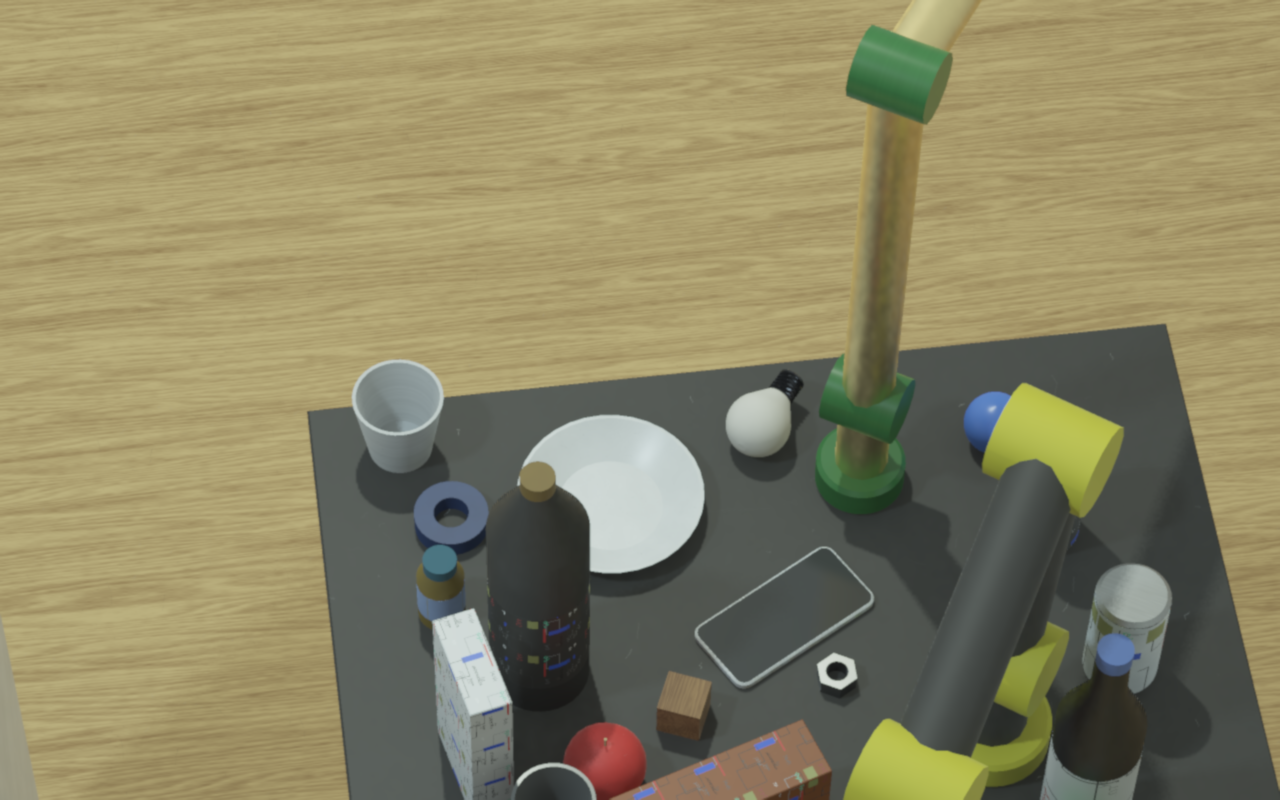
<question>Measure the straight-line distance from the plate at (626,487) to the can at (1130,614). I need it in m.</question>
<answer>Straight-line distance, the plate at (626,487) to the can at (1130,614): 0.49 meters.</answer>
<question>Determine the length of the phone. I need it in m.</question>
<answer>Physically, the phone is about 0.15 meters in length.</answer>
